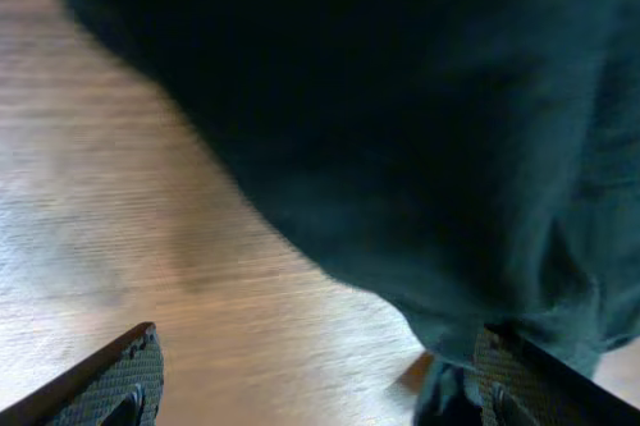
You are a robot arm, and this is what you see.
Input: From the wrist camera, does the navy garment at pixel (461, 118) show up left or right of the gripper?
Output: right
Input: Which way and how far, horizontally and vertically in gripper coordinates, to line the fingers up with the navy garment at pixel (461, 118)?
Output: right by 32 millimeters, then up by 48 millimeters
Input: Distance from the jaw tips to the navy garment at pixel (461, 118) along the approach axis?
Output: approximately 19 millimeters
